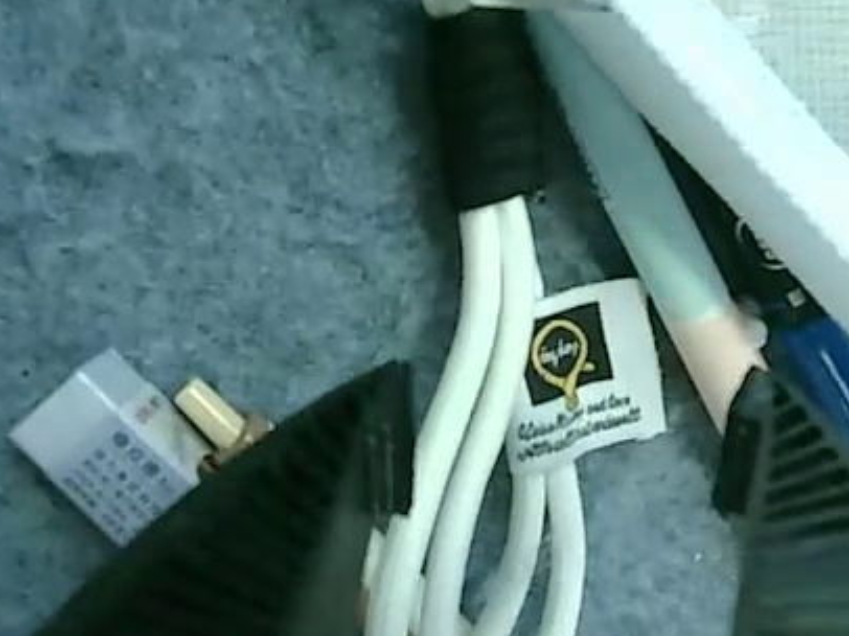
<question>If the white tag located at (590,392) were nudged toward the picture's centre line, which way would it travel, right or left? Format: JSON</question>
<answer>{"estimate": "left"}</answer>
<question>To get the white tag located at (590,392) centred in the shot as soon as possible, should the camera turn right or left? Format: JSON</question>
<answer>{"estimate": "right"}</answer>
